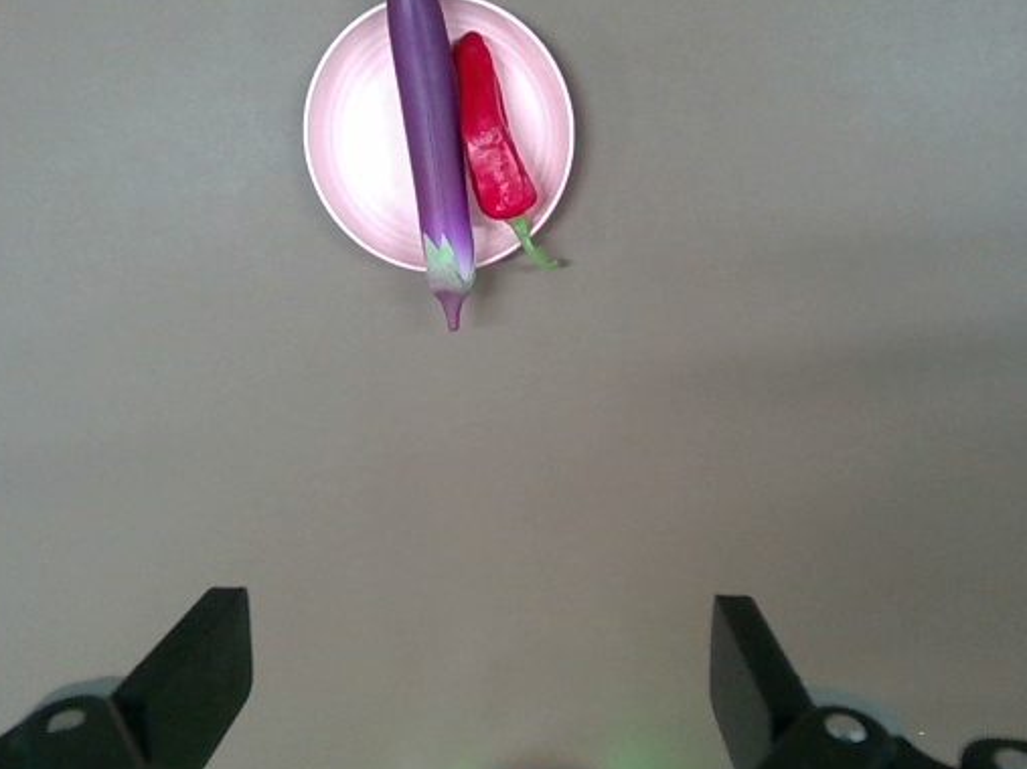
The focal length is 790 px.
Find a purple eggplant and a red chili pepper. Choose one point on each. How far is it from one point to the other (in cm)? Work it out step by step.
Purple eggplant: at (418, 33), depth ≈ 51.9 cm
Red chili pepper: at (499, 179), depth ≈ 54.8 cm
Difference across the image ≈ 10.5 cm
Depth difference = 54.8 − 51.9 = 2.9 cm
Straight-line distance = √(difference across the image² + depth difference²) = √(10.5² + 2.9²) = 10.9 cm
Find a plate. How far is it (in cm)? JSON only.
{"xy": [355, 148], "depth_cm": 59.1}
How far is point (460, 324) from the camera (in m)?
0.625
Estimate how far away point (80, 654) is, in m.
0.708
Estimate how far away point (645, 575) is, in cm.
66.4
